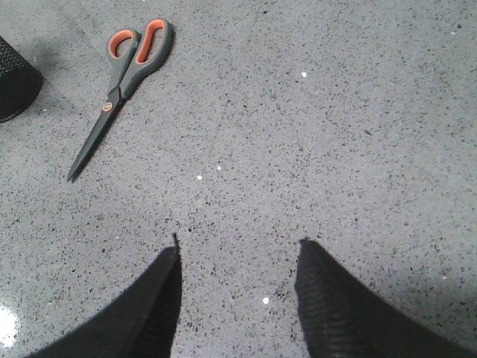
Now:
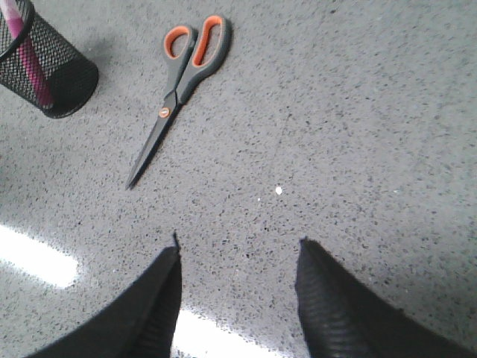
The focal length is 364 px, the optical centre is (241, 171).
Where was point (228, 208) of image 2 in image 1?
[171, 189]
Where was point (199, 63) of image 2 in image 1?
[142, 61]
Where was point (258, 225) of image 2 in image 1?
[200, 201]
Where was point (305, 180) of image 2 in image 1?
[244, 156]
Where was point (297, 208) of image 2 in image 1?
[236, 181]
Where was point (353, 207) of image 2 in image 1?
[287, 175]
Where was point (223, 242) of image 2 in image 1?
[166, 220]
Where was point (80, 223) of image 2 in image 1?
[18, 220]
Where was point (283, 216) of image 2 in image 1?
[223, 190]
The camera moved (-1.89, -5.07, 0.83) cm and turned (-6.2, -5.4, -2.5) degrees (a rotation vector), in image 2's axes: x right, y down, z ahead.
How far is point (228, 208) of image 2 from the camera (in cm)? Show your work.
In image 1: (171, 189)
Lens distortion: small
Without the rotation = (171, 189) rotated by (6.2, 5.4, 2.5) degrees = (206, 147)
Shift in y = 147 − 208 = -61 px
Pixels from centre = 147 − 171 = -24 px
Depth = (focal length × move down − pixels from centre × move ahead) / shift = (364 × (-5.07) − (-24) × 0.83) / (-61) = (-1845.48 − (-19.92)) / (-61) = -1825.56 / (-61) = 29.9 cm
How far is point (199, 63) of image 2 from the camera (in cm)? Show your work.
In image 1: (142, 61)
Lens distortion: small
Without the rotation = (142, 61) rotated by (6.2, 5.4, 2.5) degrees = (181, 16)
Shift in y = 16 − 63 = -47 px
Pixels from centre = 16 − 171 = -155 px
Depth = (focal length × move down − pixels from centre × move ahead) / shift = (364 × (-5.07) − (-155) × 0.83) / (-47) = (-1845.48 − (-128.65)) / (-47) = -1716.83 / (-47) = 36.5 cm
